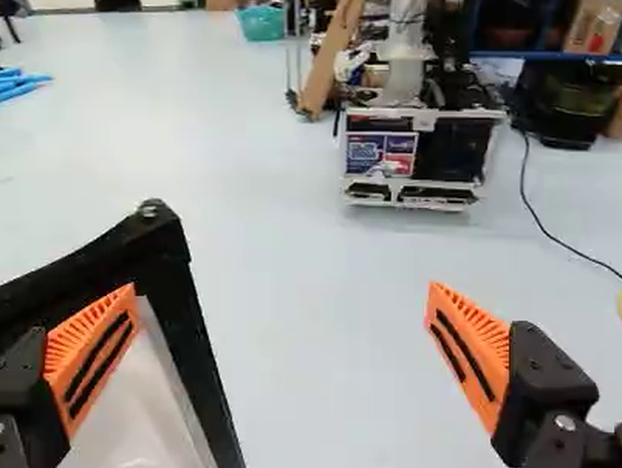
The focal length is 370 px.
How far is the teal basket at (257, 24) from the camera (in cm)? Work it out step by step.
True size: about 48.6 cm
Edges: (240, 24), (283, 24)
Size in the image = 283 - 240 = 43 px
Depth = focal length * true size / size in the image = 370 * 48.6 / 43 = 418.2 cm
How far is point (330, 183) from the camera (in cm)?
173.7
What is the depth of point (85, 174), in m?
1.917
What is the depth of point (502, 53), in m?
2.013
